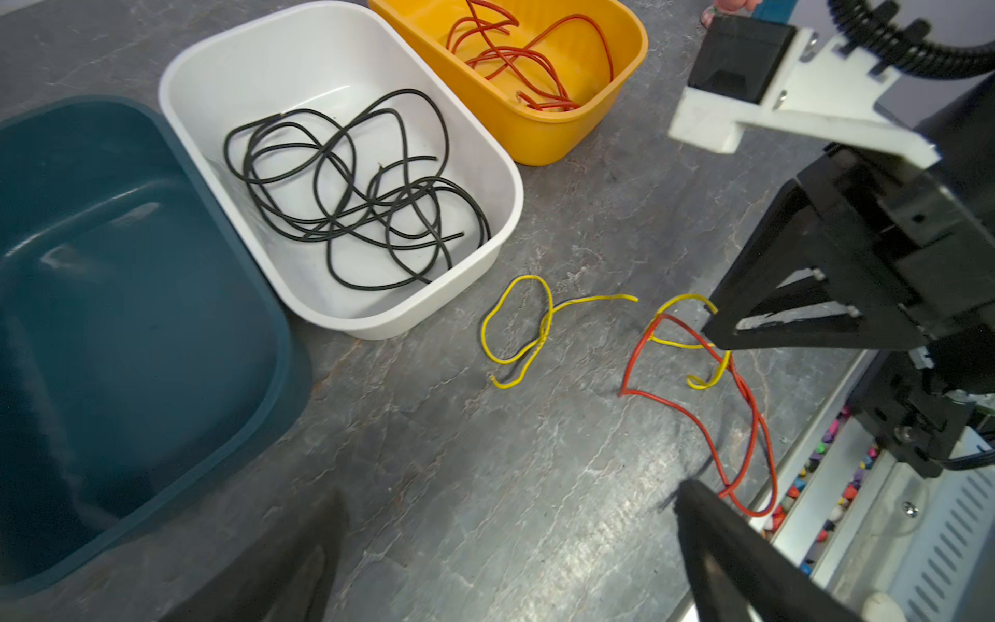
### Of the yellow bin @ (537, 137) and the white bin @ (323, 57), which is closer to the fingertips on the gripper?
the yellow bin

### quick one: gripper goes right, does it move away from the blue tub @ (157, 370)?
yep

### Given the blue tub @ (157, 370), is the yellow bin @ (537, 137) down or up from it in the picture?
up

